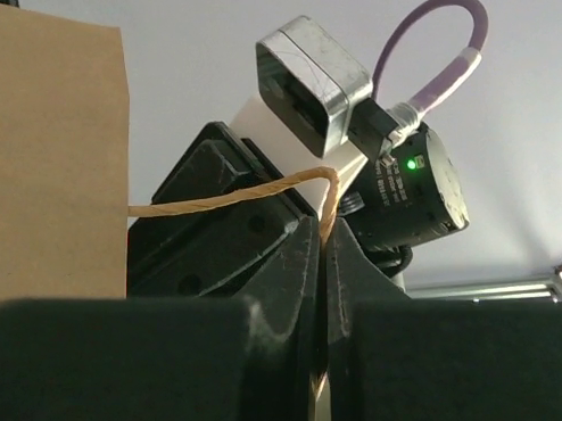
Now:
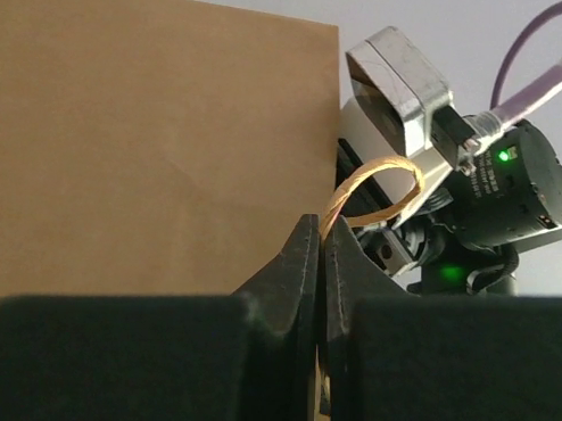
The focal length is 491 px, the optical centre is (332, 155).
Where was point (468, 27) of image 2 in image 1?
out of view
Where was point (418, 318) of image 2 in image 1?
on the gripper
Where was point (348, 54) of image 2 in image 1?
moved
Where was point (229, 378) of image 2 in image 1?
on the gripper
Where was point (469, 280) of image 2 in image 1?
hidden
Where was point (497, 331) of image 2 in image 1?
on the gripper
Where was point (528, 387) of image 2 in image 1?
on the gripper
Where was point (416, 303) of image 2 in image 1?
on the gripper
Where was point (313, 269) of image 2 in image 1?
on the gripper
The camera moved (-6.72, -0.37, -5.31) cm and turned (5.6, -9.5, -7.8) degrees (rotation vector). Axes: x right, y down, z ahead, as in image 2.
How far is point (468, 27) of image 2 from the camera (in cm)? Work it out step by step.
In image 1: out of view, so can't triangulate
Estimated depth ~ 74.3 cm
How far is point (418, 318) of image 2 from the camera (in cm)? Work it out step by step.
In image 1: it moves with the camera, so can't triangulate
Estimated depth ~ 3.3 cm
